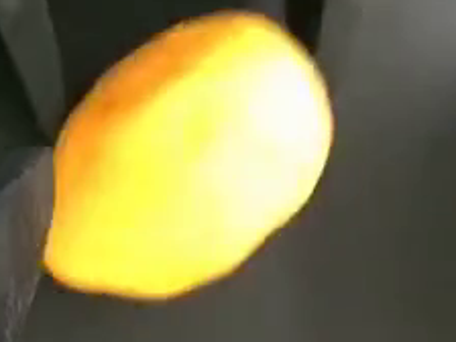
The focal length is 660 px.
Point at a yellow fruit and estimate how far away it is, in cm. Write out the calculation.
Pixel: (194, 145)
Edges: (56, 275), (303, 51)
Size in pixels = sqrt((303 - 56)^2 + (275 - 51)^2) = 333 px
Real size: about 7.8 cm
Depth = focal length * real size / size in pixels = 660 * 7.8 / 333 = 15.5 cm
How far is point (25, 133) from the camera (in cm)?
19.2
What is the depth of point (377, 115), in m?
0.226
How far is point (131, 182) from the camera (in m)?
0.145
